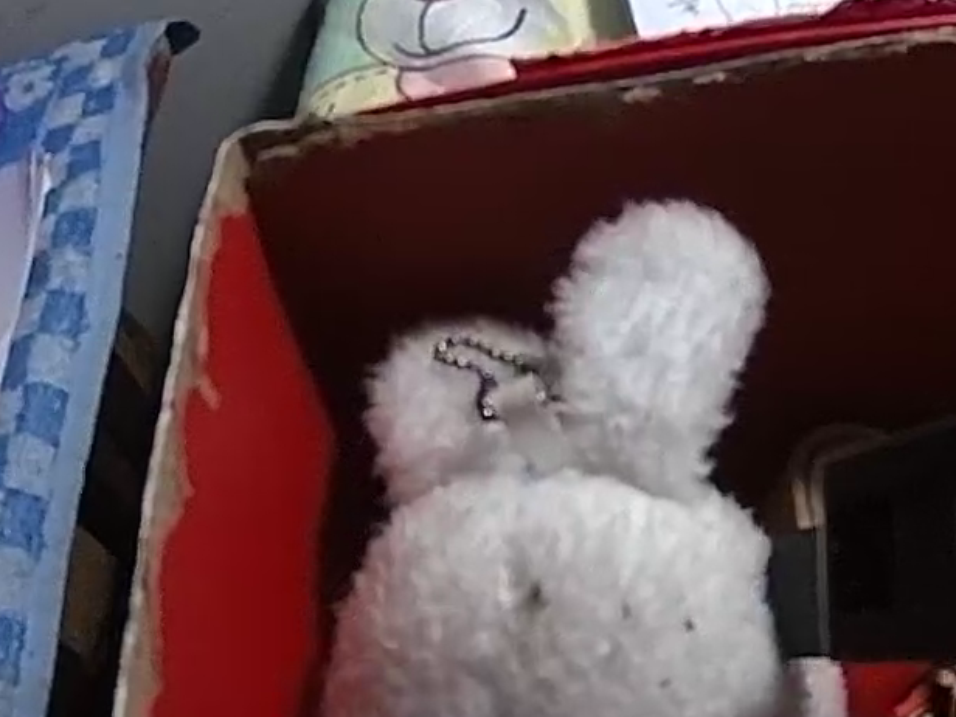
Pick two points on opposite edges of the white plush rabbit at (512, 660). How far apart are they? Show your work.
True span ~ 6.2 cm
Opposite edges: (328, 683), (773, 629)
Span in the image = sqrt((773 - 328)**2 + (683 - 629)**2) = 448 px
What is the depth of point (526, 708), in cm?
14.6
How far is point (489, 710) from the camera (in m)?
0.15
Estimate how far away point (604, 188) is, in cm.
19.0
